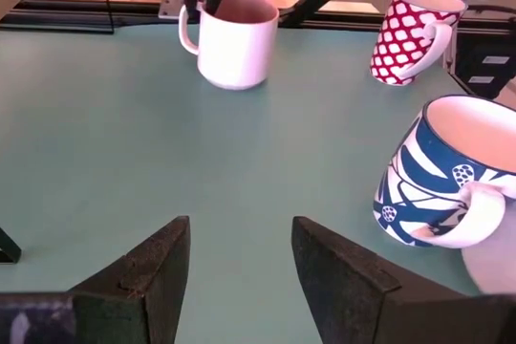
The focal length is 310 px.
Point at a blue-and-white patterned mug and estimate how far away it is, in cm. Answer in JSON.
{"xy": [447, 186], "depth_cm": 20.6}
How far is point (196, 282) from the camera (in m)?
0.234
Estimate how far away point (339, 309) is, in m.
0.074
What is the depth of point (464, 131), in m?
0.238
